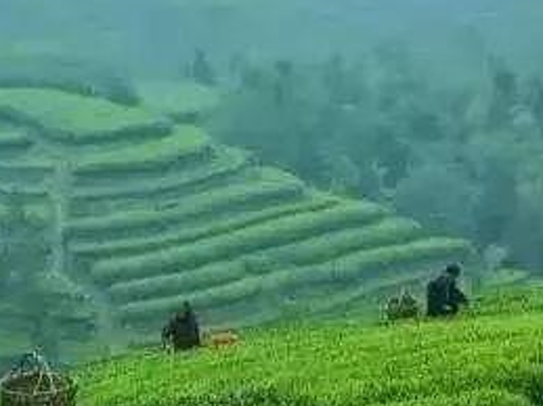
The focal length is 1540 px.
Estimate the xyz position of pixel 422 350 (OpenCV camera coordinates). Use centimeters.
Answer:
(194, 191, 2004)

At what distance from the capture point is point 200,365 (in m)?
23.0

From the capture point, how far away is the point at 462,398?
628 inches

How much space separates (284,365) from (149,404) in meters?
3.79

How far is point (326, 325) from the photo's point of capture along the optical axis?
109 ft

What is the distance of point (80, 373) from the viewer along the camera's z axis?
96.6 ft

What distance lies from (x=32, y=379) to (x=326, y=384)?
366 centimetres

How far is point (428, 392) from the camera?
1700 cm

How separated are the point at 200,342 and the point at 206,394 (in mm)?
10986

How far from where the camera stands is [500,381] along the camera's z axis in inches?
676

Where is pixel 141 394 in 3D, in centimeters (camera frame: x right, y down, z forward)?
(-170, 251, 2008)

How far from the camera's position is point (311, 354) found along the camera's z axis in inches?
876

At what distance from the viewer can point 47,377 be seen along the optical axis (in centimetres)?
1625

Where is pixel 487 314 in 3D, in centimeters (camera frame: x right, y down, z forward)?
(379, 198, 2741)

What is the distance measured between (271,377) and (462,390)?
10.7 ft

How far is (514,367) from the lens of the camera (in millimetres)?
17548

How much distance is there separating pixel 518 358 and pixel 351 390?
6.68ft
